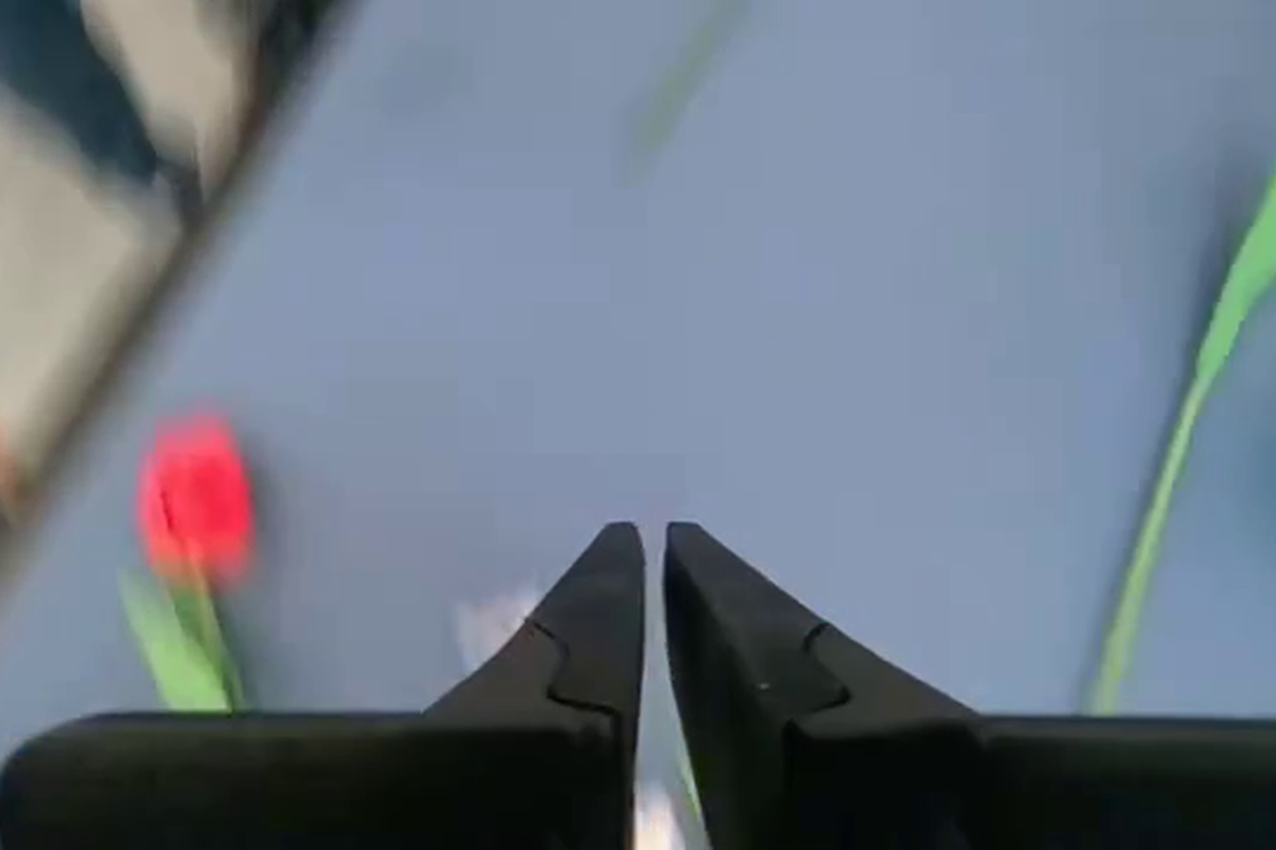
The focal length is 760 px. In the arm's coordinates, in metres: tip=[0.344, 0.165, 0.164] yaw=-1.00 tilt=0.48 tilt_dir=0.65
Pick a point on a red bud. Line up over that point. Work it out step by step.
Red bud: at (202, 494)
Spot straight below the gripper: (630, 533)
Gap right in the image ~ -0.152 m
Gap up in the image ~ 0.013 m
Image right, in the arm's axes = (cos(yaw), sin(yaw)) = (cos(-1.00), sin(-1.00)) = (0.540, -0.841)
Image up, in the arm's axes = (-sin(yaw), cos(yaw)) = (0.841, 0.540)
Move = gap right * image right + gap up * image up = -0.152 * (0.540, -0.841) + 0.013 * (0.841, 0.540) = (-0.071, 0.135) m
New position = tip + move = (0.344, 0.165) + (-0.071, 0.135) = (0.273, 0.300) m
Length of the move = sqrt((-0.071)**2 + 0.135**2) = 0.153 m
Lined up before the move (within 0.02 m)? 0.153 >= 0.02, so no
